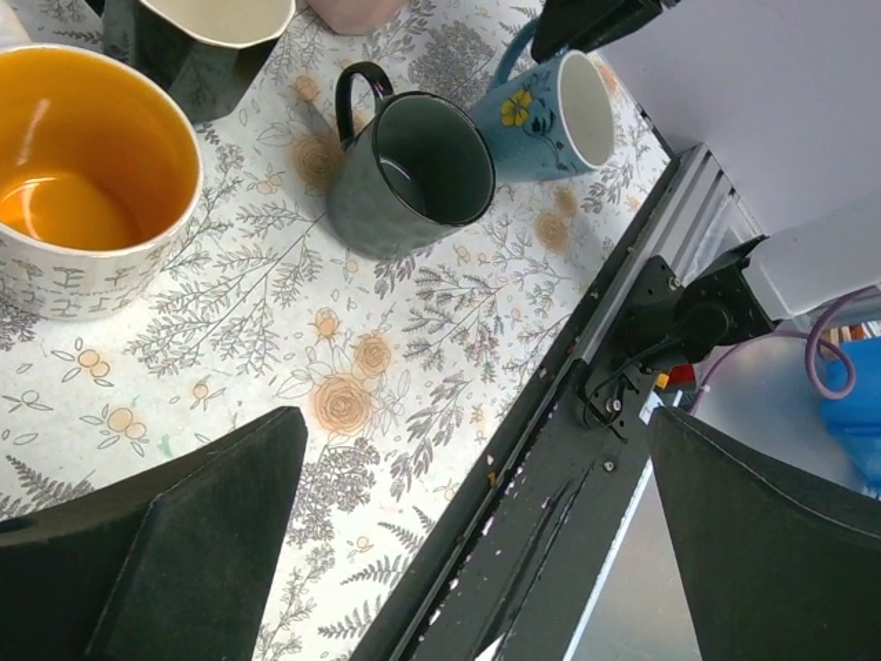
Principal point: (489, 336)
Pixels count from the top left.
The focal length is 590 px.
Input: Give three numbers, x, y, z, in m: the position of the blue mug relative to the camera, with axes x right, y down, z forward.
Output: (0.037, -0.142, 0.388)
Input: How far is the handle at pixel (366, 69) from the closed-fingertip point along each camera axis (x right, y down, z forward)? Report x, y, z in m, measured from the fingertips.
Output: (-0.073, -0.184, 0.215)
